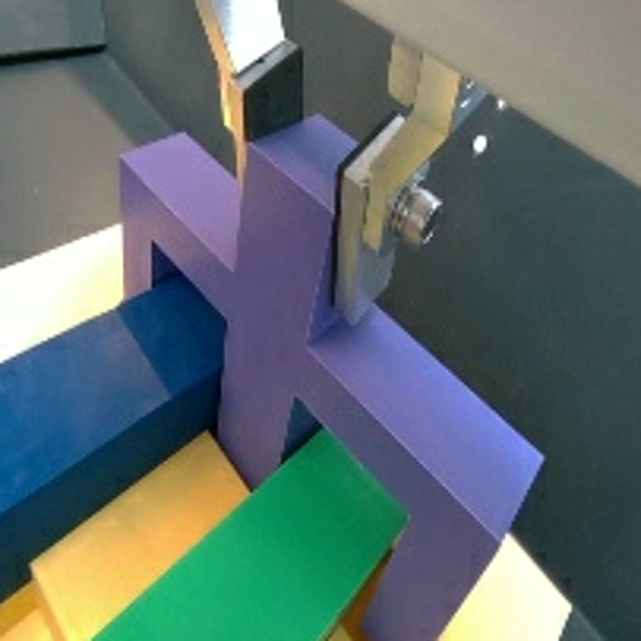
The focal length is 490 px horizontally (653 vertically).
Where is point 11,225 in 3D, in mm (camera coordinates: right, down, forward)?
(-189, -44, 288)

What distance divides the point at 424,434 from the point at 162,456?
9.5 cm

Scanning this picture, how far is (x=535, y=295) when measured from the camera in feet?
0.862

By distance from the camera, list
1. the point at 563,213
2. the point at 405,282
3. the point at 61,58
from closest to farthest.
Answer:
the point at 563,213 < the point at 405,282 < the point at 61,58

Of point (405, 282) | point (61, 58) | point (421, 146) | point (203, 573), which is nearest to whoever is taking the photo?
point (421, 146)

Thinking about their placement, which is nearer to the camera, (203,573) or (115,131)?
(203,573)

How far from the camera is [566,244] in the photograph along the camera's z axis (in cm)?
25.3

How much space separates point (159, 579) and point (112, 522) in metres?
0.040

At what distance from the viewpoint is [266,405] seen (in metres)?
0.161

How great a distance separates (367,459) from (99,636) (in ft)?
0.252

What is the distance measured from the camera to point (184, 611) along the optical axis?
12.4 centimetres

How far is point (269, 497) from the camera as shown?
151 millimetres

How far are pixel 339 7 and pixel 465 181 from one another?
0.111 meters

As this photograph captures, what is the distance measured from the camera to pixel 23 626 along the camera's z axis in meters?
0.152

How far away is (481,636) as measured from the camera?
0.178m

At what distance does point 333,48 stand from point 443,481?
0.241 meters

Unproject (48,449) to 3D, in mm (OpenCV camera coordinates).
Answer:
(-79, 28, 136)

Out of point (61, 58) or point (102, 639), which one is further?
point (61, 58)

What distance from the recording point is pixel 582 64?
0.215 ft

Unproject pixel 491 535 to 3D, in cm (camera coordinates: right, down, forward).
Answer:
(4.1, 3.9, 11.9)

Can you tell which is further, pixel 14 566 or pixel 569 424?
pixel 569 424

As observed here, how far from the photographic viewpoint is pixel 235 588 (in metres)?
0.131

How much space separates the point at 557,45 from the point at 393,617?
0.127 meters
